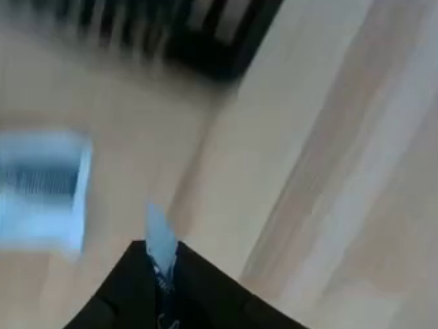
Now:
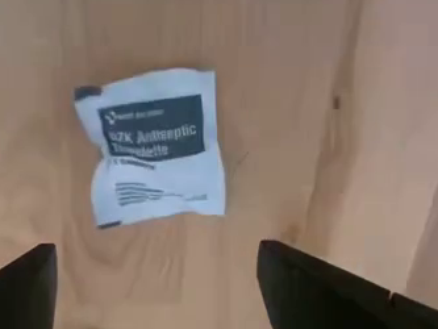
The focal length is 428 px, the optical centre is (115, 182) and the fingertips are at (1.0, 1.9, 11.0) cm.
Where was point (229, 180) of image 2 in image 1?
[88, 226]
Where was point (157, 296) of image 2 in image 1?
[19, 298]
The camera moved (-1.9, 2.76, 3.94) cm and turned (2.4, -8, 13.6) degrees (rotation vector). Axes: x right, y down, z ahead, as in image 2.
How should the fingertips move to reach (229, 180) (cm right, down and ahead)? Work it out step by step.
Same point in image 1: (88, 226)
Lens distortion: small
With the camera's turn undone = (88, 226) rotated by (-2.4, 8, -13.6) degrees = (161, 242)
Disparity in x = 161 - 229 = -68 px
Pixels from centre = 161 - 115 = 46 px
Depth = (focal length * move right - pixels from centre * move ahead) / disparity = (428 * (-1.9) - 46 * 3.94) / (-68) = (-813.2 - 181.24) / (-68) = -994.44 / (-68) = 14.6 cm
Right of the camera = (x - centre x) * depth / focal length = (229 - 115) * 14.6 / 428 = 3.9 cm
Down from the camera = (y - centre y) * depth / focal length = (180 - 182) * 14.6 / 428 = -0.1 cm
From the fingertips = (right, down, depth) - fingertips = (3.9, -0.1, 14.6) - (1.0, 1.9, 11.0) = (2.9, -2.0, 3.6) cm
Between the fingers? no
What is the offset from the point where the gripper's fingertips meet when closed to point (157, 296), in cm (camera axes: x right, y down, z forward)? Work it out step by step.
Same point in image 1: (19, 298)
Lens distortion: small
With the camera's turn undone = (19, 298) rotated by (-2.4, 8, -13.6) degrees = (111, 328)
Disparity in x = 111 - 157 = -46 px
Pixels from centre = 111 - 115 = -4 px
Depth = (focal length * move right - pixels from centre * move ahead) / disparity = (428 * (-1.9) - (-4) * 3.94) / (-46) = (-813.2 - (-15.76)) / (-46) = -797.44 / (-46) = 17.3 cm
Right of the camera = (x - centre x) * depth / focal length = (157 - 115) * 17.3 / 428 = 1.7 cm
Down from the camera = (y - centre y) * depth / focal length = (296 - 182) * 17.3 / 428 = 4.6 cm
From the fingertips = (right, down, depth) - fingertips = (1.7, 4.6, 17.3) - (1.0, 1.9, 11.0) = (0.7, 2.7, 6.3) cm
Between the fingers? no
